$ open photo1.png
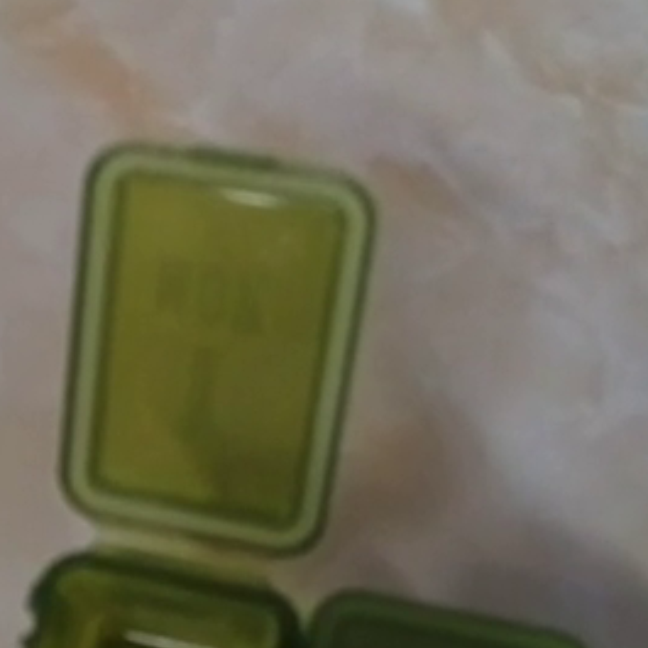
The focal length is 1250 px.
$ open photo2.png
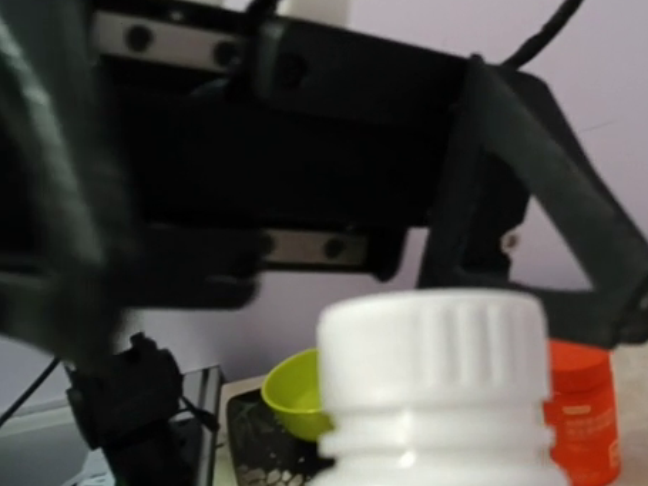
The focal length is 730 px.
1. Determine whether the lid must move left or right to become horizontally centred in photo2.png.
Left
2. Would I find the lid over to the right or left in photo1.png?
Left
